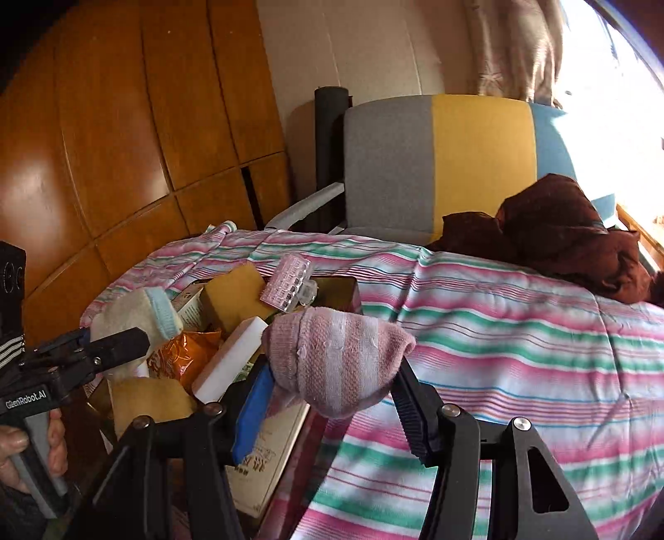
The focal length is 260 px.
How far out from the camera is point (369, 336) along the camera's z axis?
103mm

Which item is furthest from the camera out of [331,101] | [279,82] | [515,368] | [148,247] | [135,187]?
[279,82]

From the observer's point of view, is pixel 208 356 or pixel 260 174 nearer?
pixel 208 356

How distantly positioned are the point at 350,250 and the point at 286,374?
0.360 meters

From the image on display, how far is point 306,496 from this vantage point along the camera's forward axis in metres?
0.146

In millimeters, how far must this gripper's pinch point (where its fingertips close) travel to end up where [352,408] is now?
36

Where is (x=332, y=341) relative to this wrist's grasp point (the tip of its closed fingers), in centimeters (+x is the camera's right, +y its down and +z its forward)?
(-0.1, -1.7, -2.8)

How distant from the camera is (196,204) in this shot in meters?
0.931

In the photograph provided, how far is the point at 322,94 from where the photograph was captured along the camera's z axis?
3.013 ft

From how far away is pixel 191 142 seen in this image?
0.817 metres

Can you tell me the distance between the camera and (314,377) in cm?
9.7

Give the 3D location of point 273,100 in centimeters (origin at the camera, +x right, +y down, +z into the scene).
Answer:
(-32.7, -108.6, 112.0)

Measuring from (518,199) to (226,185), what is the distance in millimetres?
1129

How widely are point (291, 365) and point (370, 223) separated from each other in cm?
97.2

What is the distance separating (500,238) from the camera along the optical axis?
14.69 inches

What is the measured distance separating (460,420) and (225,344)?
0.705 feet

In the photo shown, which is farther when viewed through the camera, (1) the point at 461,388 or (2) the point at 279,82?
(2) the point at 279,82

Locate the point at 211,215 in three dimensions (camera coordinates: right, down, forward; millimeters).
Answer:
(-532, -342, 1013)

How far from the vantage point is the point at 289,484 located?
128 millimetres

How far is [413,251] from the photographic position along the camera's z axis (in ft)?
1.329

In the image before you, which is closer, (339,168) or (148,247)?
(148,247)

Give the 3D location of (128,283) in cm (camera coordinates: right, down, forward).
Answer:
(-58.3, -2.5, 56.7)

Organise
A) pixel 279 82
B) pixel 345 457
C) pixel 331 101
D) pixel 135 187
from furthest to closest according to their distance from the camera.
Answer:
pixel 279 82
pixel 331 101
pixel 135 187
pixel 345 457

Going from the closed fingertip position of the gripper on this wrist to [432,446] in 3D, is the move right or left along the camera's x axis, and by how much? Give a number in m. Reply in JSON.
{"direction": "right", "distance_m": 0.030}

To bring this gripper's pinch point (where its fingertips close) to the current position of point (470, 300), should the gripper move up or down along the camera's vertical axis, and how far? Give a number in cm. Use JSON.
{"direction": "up", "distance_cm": 2.7}

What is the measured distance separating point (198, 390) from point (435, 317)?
0.859 ft

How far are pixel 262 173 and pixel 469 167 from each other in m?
0.991
